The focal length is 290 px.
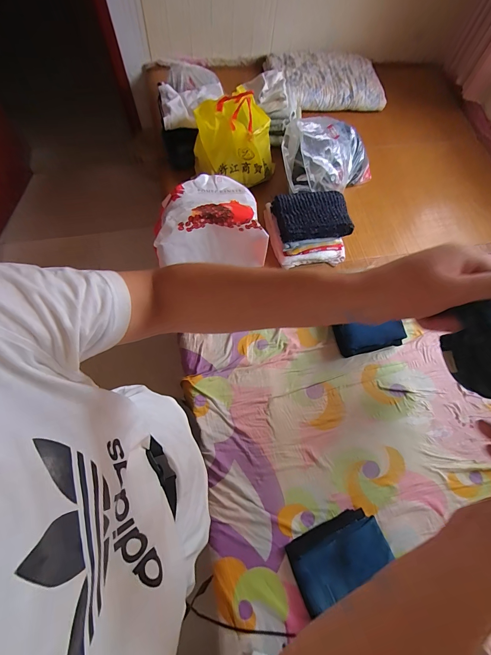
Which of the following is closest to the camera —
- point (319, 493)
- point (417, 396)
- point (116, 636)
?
point (116, 636)

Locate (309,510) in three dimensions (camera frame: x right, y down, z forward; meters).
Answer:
(0.191, 0.544, 0.853)

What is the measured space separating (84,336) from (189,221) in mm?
739

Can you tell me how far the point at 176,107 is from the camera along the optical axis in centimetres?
121.1

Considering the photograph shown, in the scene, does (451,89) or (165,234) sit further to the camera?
(451,89)

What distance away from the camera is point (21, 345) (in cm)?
23.7

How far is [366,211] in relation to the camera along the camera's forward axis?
1.412m

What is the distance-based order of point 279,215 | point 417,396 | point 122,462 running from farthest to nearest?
point 279,215 → point 417,396 → point 122,462

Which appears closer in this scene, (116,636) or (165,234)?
(116,636)

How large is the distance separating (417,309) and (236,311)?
172 mm

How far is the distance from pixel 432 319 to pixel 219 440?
0.787 m

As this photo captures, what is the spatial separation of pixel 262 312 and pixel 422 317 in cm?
14.6

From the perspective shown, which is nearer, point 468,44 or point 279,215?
point 279,215

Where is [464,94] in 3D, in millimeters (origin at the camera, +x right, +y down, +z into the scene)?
(1155, -1228, 1515)

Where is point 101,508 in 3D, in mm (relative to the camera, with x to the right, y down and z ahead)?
(-143, 181, 286)

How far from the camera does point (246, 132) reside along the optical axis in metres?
1.041

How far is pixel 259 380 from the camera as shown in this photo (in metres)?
1.000

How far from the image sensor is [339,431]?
948mm

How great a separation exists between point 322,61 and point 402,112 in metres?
0.510

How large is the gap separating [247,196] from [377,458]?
999 millimetres

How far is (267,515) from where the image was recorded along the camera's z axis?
32.72 inches

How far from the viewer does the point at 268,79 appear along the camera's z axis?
1.286 metres

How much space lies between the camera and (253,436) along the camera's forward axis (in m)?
0.925
